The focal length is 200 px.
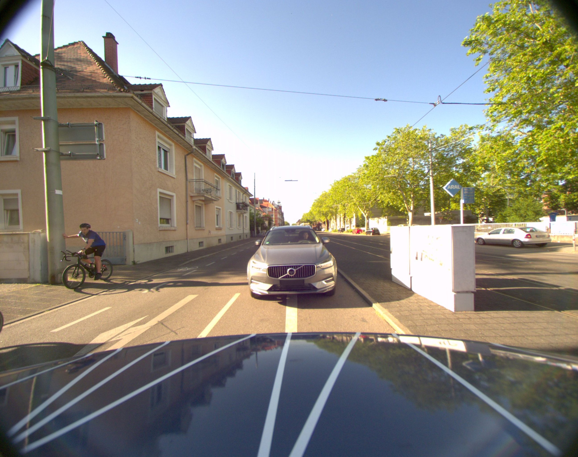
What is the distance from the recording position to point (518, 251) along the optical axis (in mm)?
12490

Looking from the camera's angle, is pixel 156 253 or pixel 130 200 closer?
pixel 130 200

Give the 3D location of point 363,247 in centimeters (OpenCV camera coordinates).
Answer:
(554, 124, 1538)

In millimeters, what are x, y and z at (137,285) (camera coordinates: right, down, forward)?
(-5095, 1824, 6750)

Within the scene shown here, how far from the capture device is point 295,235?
574 centimetres

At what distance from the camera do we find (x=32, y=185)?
362 inches

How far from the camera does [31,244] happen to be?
227 inches

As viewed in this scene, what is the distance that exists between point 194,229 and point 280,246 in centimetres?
1119

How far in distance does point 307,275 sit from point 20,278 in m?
8.25

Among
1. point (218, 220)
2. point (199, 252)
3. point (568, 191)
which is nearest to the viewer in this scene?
point (199, 252)

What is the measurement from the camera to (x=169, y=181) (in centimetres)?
1217

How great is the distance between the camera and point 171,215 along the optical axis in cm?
1249

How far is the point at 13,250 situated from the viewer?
5762 mm

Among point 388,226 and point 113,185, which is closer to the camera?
point 113,185

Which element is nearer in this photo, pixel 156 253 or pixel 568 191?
pixel 156 253

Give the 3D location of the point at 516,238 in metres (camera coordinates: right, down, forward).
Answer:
(15.36, 0.52, 13.75)

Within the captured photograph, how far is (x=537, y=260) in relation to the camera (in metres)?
8.41

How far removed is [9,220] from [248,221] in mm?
24571

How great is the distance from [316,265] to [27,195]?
13705 millimetres

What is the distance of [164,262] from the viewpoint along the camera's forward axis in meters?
10.5

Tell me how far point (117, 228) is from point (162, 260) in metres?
2.78

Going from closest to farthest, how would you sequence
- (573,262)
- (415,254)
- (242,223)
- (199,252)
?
1. (415,254)
2. (573,262)
3. (199,252)
4. (242,223)

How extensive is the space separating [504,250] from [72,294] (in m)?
21.6
